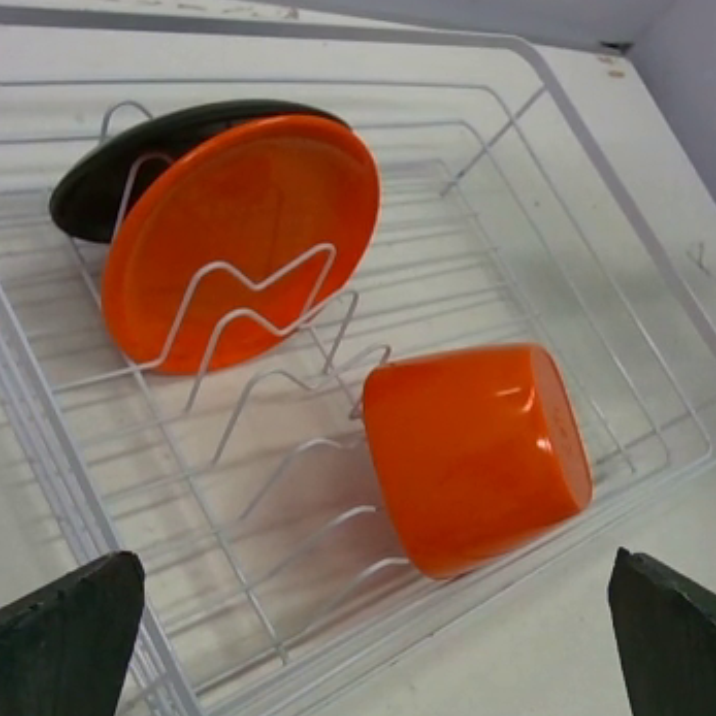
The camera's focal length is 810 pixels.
Q1. If the image is split into two equal columns numbered 0 and 1 from the left, which holds the dish rack located at (230, 475), column 0 or column 1?
A1. Column 0

Q2. Would the left arm have the shorter reach to the black plate located at (83, 203), if arms stood at the photo's left and right edges?
A2. Yes

Q3. Moving the orange cup the greatest distance sideways to touch a side border, which border, left or right, would it touch?
A3. Left

